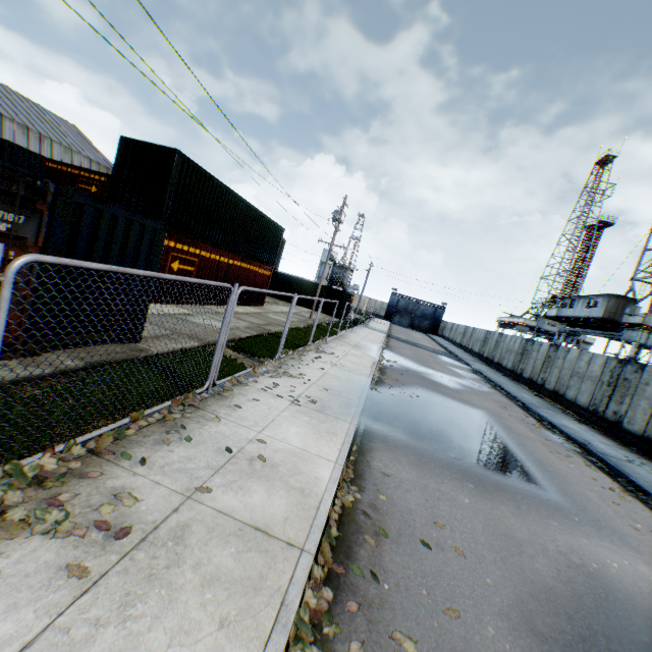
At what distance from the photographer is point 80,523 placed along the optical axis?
288 cm

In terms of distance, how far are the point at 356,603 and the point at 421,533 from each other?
5.43 ft

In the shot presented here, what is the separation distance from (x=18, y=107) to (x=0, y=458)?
63.1 metres

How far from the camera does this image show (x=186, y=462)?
163 inches

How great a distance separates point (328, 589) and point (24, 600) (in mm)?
2392

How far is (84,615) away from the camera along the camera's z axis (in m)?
2.22

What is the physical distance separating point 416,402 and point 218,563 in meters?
9.10

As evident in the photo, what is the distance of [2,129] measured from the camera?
1511 inches

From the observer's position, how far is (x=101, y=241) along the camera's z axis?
6.28 m

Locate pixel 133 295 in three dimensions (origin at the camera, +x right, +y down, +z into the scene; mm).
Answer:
(-4393, -687, 7457)

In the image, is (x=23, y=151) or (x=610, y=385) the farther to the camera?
(x=23, y=151)

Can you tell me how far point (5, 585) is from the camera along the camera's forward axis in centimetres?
226

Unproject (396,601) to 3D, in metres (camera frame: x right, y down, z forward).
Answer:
(0.71, 2.77, 3.28)

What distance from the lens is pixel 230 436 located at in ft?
16.5

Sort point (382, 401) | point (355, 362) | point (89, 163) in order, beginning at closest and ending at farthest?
point (382, 401) < point (355, 362) < point (89, 163)

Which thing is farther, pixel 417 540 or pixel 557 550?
pixel 557 550

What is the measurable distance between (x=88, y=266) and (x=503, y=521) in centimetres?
679

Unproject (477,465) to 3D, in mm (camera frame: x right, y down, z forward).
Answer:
(3395, 3121, 7316)

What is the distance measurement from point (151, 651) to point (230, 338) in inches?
386

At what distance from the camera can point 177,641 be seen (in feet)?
7.32

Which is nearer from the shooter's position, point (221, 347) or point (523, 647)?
point (523, 647)

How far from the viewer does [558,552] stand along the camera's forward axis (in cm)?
492

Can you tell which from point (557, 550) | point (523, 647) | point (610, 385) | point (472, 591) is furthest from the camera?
point (610, 385)
